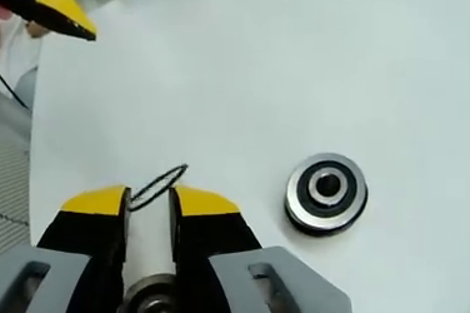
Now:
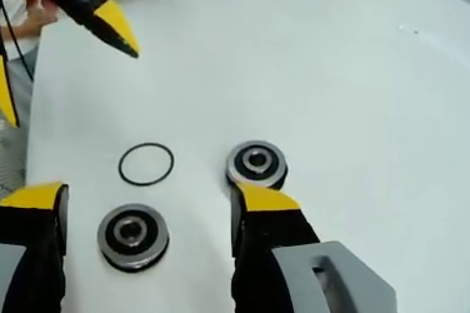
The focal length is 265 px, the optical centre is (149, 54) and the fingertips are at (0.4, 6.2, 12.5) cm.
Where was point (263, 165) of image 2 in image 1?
[336, 195]
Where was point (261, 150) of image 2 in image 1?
[333, 170]
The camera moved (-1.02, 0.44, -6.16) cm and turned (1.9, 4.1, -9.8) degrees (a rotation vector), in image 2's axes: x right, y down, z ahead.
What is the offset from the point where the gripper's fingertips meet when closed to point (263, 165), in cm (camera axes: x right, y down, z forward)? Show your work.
Match in image 1: (336, 195)
Lens distortion: too large to triangulate
Depth ≈ 15.0 cm
Right of the camera ≈ 7.4 cm
Down from the camera ≈ 7.2 cm
Offset = (right, down, depth) - fingertips = (7.4, 7.2, 15.0) - (0.4, 6.2, 12.5) = (7.0, 1.0, 2.5) cm
Between the fingers? no
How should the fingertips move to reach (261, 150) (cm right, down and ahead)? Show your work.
Match in image 1: (333, 170)
Lens distortion: too large to triangulate
Depth ≈ 16.1 cm
Right of the camera ≈ 7.7 cm
Down from the camera ≈ 6.5 cm
Offset = (right, down, depth) - fingertips = (7.7, 6.5, 16.1) - (0.4, 6.2, 12.5) = (7.3, 0.3, 3.6) cm
Between the fingers? no
